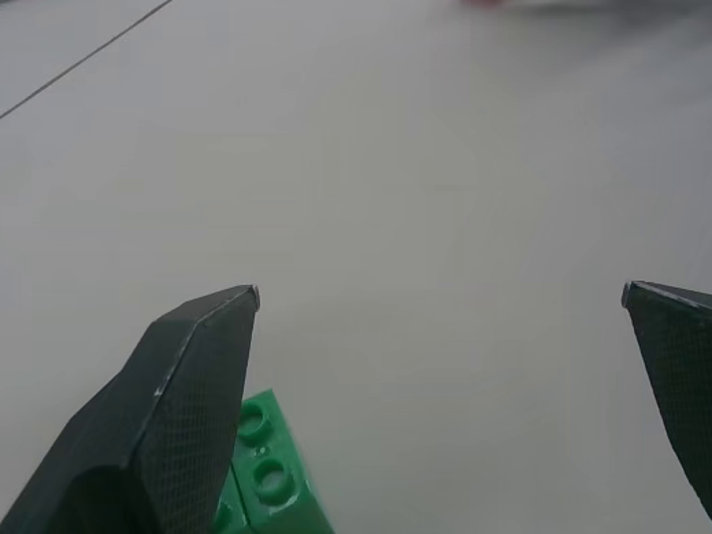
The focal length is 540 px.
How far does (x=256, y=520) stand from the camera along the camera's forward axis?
119 millimetres

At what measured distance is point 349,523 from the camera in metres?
0.141

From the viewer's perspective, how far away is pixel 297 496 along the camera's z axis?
0.120 m

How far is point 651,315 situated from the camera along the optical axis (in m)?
0.089

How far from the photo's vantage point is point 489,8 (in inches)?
12.95

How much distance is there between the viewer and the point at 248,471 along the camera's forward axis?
0.126m

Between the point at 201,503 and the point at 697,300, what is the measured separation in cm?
7.7

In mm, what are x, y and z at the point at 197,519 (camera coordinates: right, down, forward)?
(-20, 32, 70)

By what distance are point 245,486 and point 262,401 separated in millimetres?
20

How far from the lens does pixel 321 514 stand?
0.131 m

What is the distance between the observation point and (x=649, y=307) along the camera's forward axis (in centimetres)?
8.9

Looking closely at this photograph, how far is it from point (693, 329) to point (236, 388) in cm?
7.0

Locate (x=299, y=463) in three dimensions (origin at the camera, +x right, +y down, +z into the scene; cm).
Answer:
(-1.3, 4.5, 12.6)

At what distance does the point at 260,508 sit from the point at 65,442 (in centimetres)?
7.0

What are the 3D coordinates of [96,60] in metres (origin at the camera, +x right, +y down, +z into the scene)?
(-0.167, -0.133, 0.352)

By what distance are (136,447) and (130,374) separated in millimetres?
11

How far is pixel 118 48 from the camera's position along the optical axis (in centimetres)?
35.9
